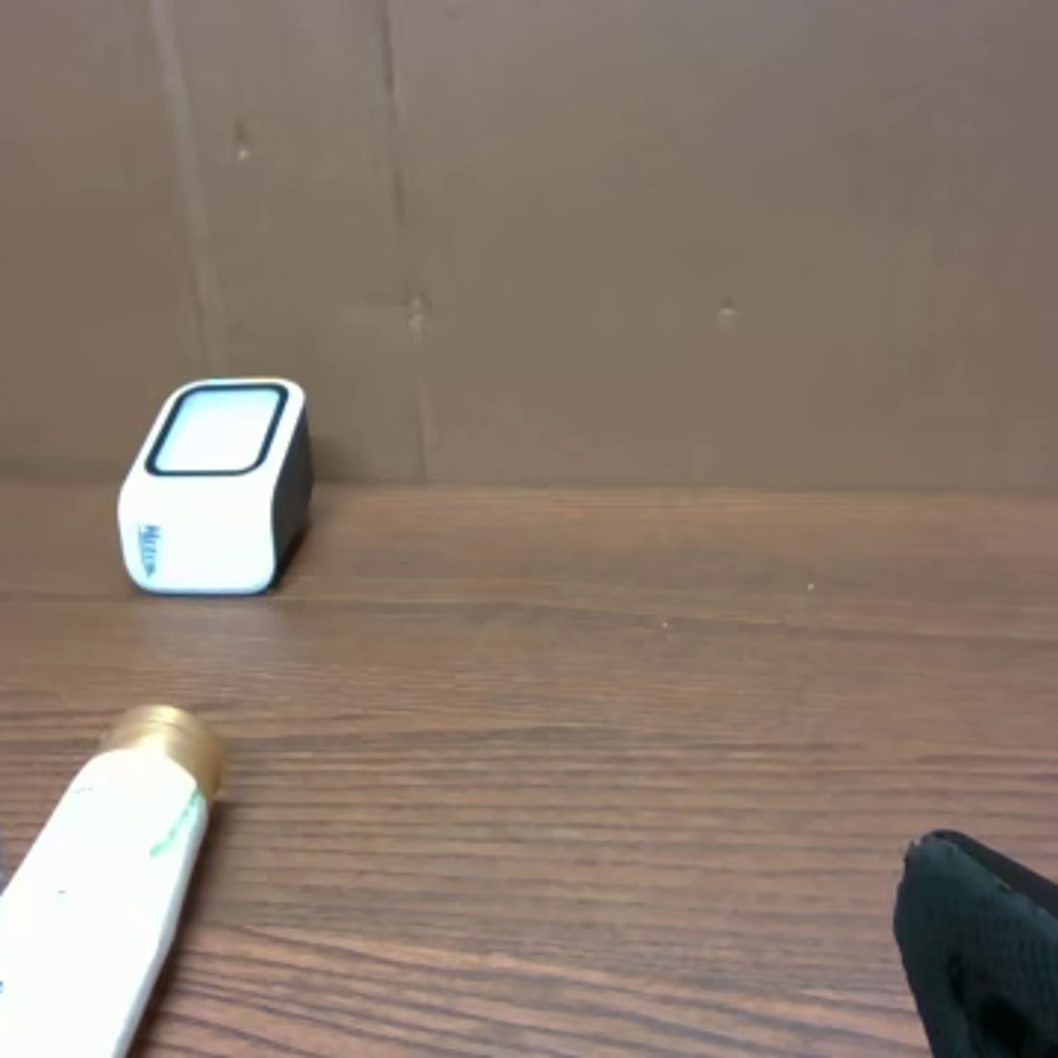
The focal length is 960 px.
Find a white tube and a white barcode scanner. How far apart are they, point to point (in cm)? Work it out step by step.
White tube: pixel (86, 915), depth ≈ 29.0 cm
White barcode scanner: pixel (216, 489), depth ≈ 52.2 cm
Offset across the image ≈ 14.0 cm
Depth offset = 52.2 - 29.0 = 23.2 cm
Straight-line distance = √(offset across the image² + depth offset²) = √(14.0² + 23.2²) = 27.1 cm
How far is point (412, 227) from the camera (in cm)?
59.8
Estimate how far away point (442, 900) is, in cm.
32.9
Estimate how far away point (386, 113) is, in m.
0.572
